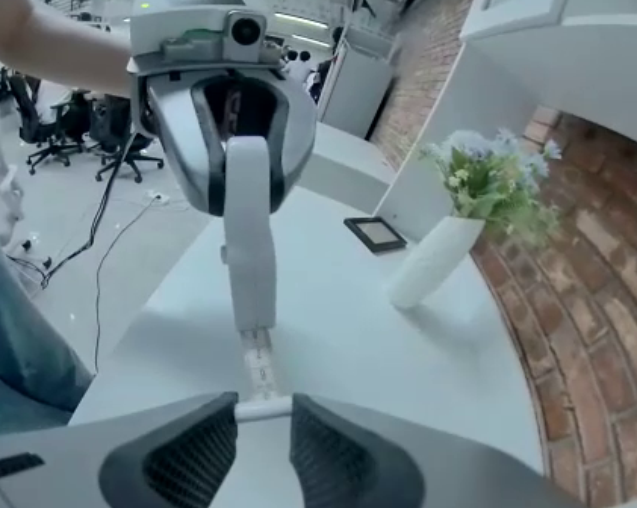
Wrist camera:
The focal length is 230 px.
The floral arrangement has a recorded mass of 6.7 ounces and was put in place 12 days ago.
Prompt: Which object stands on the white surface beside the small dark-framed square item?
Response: A white vase with flowers.

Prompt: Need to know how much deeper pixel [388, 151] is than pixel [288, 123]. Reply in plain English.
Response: That's about 64.8 inches.

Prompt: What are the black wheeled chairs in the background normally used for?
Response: Sitting, typically at a desk.

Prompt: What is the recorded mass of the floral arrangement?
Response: 6.7 ounces.

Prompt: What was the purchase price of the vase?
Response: The photo cannot show its price.

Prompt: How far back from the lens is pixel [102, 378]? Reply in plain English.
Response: Somewhere near 5.5 inches.

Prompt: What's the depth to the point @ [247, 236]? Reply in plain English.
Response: Estimated at 3.4 inches.

